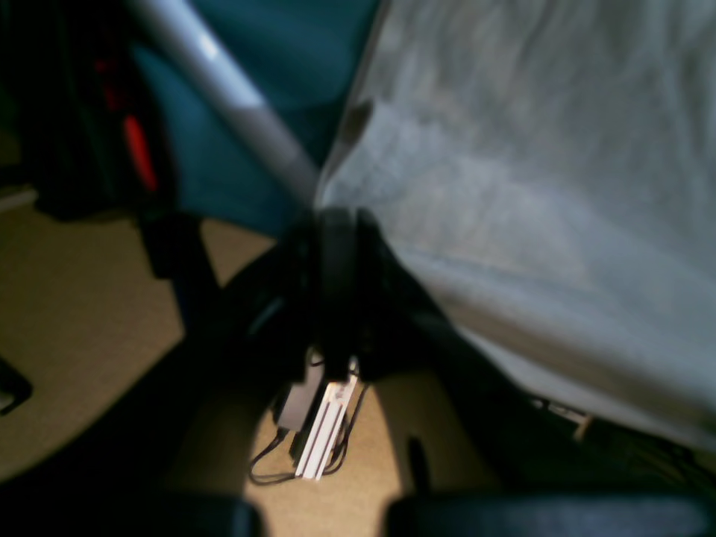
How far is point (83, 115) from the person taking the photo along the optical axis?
0.10 metres

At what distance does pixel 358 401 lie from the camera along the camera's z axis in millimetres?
965

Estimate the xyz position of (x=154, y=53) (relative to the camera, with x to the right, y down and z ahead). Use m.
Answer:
(-0.068, -0.072, 0.131)

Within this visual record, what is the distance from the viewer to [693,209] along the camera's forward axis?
19.1 centimetres

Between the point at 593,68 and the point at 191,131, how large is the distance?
0.17 m

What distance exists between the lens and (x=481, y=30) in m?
0.16

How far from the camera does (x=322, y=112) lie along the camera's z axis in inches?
6.10

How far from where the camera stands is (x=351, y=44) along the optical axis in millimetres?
155

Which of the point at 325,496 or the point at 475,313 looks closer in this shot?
the point at 475,313

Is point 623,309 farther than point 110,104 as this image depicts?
Yes

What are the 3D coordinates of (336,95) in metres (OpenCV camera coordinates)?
(-0.009, -0.066, 0.156)

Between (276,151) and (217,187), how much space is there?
0.03 m

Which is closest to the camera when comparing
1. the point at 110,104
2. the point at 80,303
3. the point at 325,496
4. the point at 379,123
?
the point at 110,104

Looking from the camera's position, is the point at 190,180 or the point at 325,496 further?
the point at 325,496

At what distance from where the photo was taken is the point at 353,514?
981 mm

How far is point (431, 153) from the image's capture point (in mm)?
158

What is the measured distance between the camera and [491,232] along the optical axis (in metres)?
0.16

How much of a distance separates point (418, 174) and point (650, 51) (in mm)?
123

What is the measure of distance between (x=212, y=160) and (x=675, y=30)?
20.7cm

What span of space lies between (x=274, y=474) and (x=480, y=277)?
3.087ft

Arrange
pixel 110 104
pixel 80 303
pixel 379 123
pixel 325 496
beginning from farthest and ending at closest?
pixel 325 496, pixel 80 303, pixel 379 123, pixel 110 104

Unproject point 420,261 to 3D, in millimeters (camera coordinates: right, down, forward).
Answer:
(23, -3, 155)
